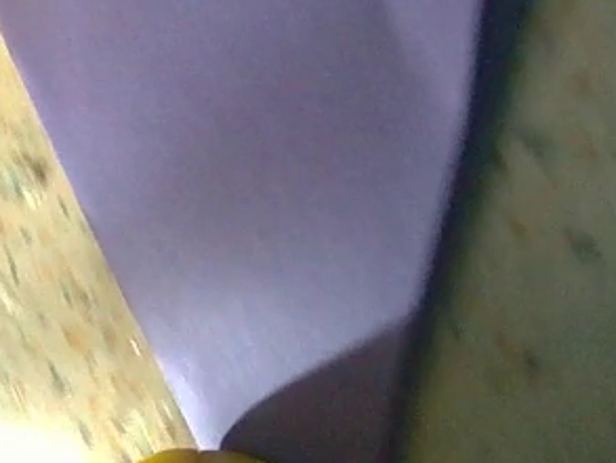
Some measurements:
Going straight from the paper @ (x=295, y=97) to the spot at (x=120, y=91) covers 2 cm.
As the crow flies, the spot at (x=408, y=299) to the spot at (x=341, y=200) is 1 cm.
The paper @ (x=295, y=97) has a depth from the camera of 7 cm.
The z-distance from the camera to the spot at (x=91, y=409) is 10 cm.
